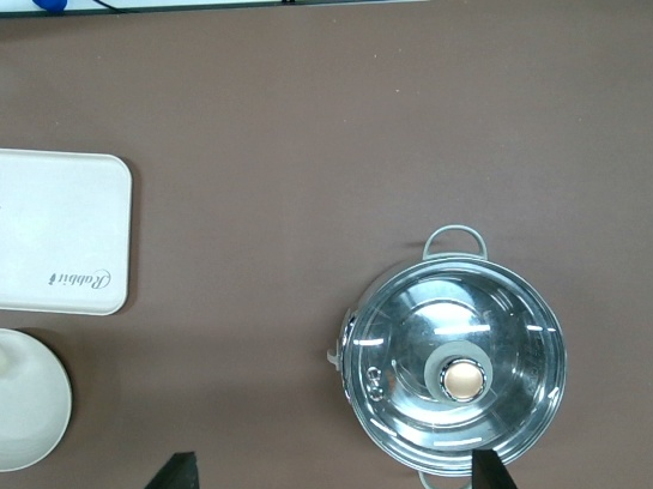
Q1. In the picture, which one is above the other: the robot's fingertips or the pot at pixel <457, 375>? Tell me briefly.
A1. The pot at pixel <457, 375> appears above the robot's fingertips in the picture.

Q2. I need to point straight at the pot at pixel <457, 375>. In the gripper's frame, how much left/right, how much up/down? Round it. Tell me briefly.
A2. Move 11 centimetres right and 6 centimetres down.

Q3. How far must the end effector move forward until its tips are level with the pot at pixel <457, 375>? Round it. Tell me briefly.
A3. Approx. 30 centimetres.

